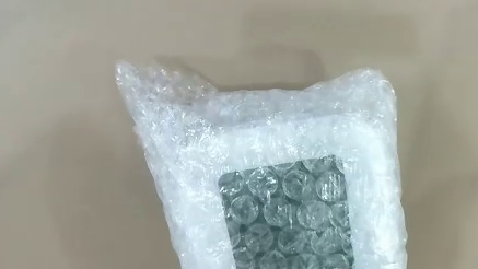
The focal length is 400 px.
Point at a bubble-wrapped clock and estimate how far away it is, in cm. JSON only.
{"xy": [276, 180], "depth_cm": 12.2}
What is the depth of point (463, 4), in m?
0.167
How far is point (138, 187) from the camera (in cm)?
17.2
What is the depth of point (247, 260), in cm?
12.8
